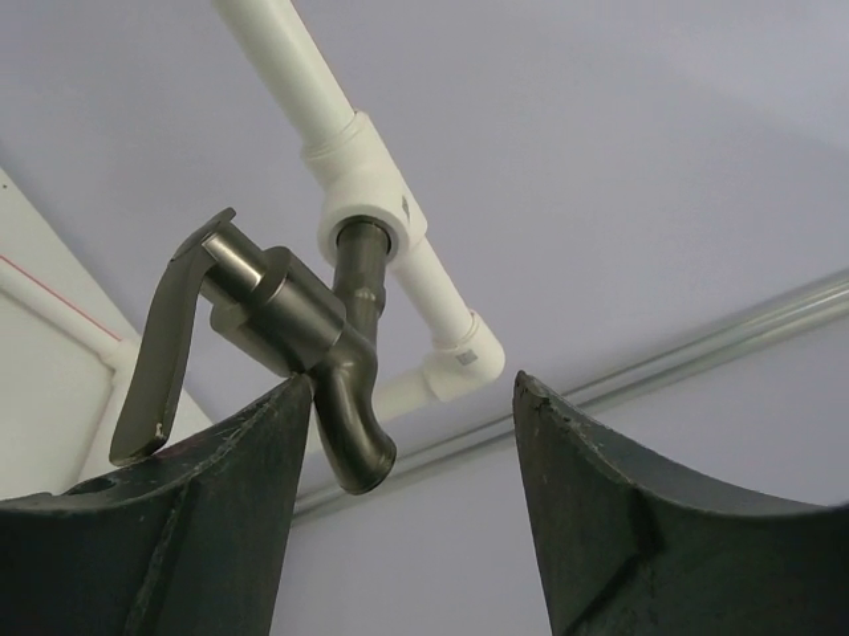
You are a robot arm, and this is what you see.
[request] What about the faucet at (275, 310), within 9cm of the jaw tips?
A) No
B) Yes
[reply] B
